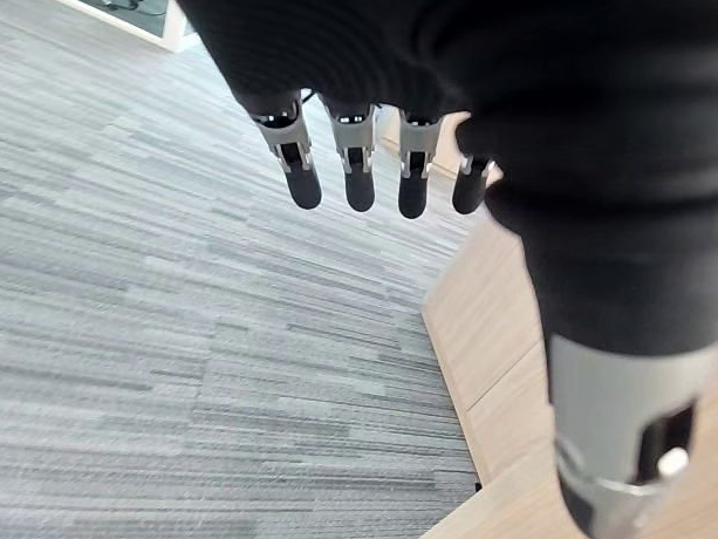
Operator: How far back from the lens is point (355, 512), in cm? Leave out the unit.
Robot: 59.8
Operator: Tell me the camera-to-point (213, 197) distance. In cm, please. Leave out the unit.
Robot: 112.8
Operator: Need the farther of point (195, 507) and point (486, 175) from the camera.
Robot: point (195, 507)
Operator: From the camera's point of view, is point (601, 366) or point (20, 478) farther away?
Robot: point (20, 478)
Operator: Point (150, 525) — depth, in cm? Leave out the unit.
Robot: 49.5
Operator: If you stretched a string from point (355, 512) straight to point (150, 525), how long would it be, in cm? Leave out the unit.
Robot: 30.3
